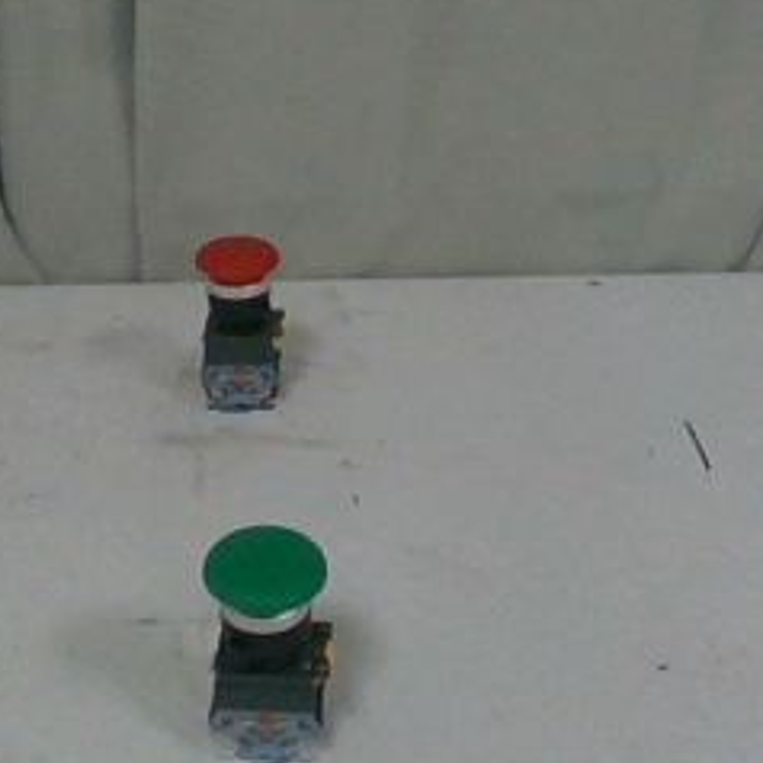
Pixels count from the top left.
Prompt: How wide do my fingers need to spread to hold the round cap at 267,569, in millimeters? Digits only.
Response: 38

